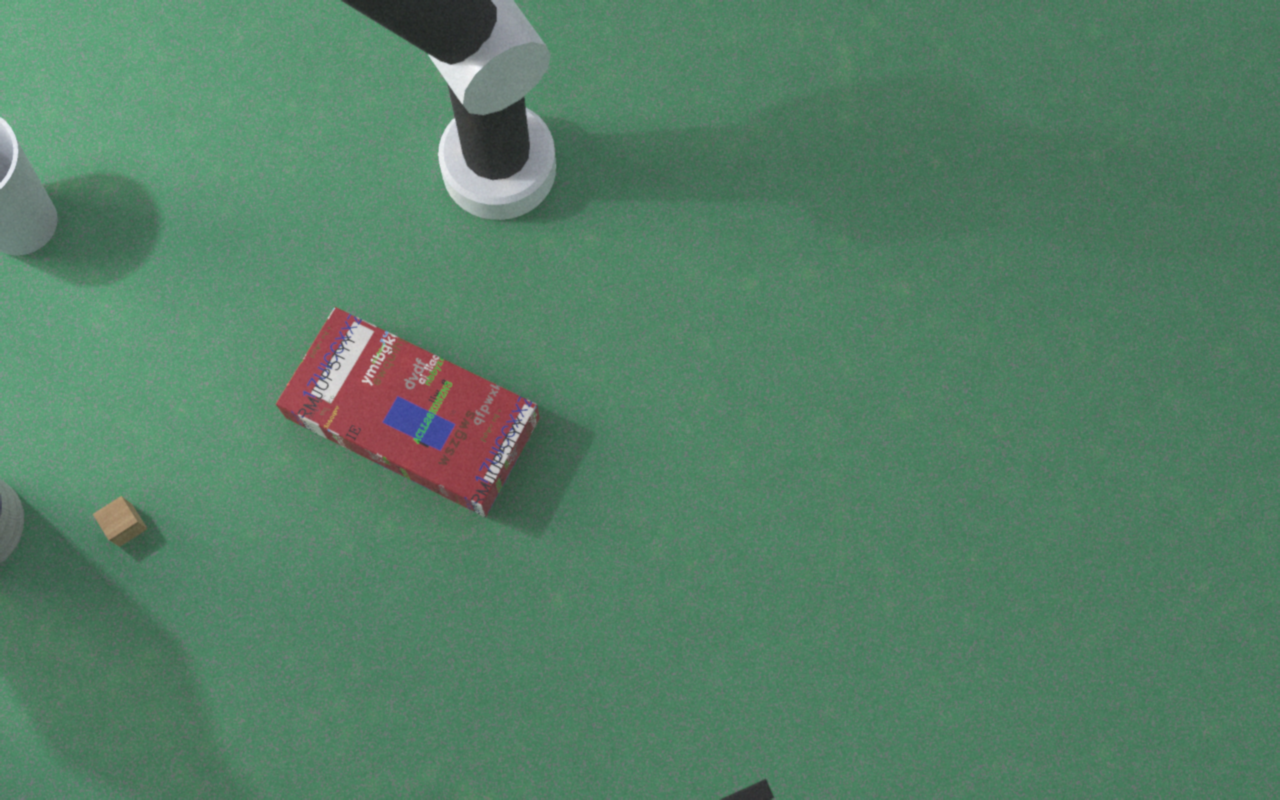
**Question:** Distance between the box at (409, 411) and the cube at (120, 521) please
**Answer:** about 21.9 cm

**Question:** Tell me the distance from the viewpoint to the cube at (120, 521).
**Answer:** about 102.1 cm

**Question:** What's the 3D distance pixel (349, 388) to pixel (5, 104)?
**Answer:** about 39.0 cm

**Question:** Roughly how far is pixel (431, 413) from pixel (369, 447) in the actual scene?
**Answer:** about 5.0 cm

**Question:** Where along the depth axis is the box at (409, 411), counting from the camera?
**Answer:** about 103.7 cm

